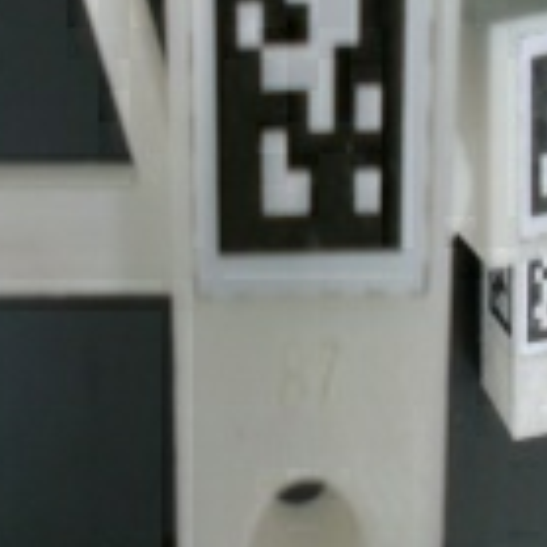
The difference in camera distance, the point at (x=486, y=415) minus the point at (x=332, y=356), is 18 centimetres.
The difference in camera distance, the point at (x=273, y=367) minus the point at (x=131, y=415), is -17 centimetres.
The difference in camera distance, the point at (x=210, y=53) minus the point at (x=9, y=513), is -18 centimetres.
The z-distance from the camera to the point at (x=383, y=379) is 7 centimetres.
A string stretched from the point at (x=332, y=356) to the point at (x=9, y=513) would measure 21 centimetres.
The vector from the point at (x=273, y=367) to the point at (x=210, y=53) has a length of 2 centimetres.
